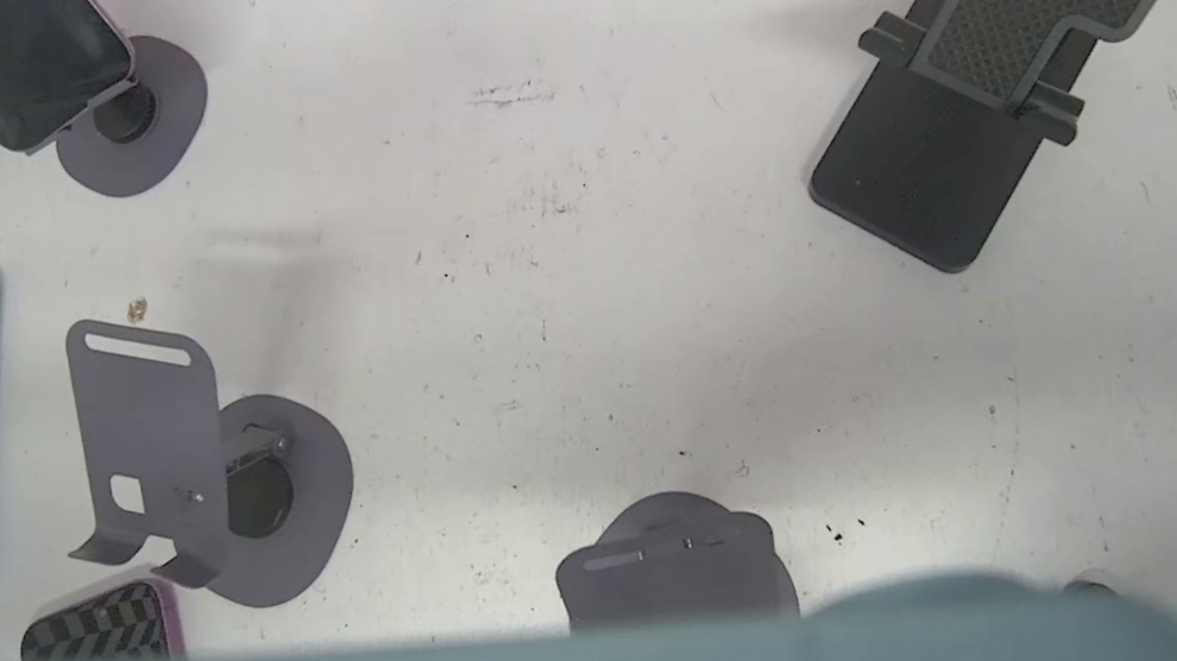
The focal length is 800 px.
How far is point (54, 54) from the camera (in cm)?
34.9
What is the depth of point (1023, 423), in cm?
30.5
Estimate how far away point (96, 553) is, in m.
0.294
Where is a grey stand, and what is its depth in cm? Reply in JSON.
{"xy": [216, 463], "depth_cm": 28.2}
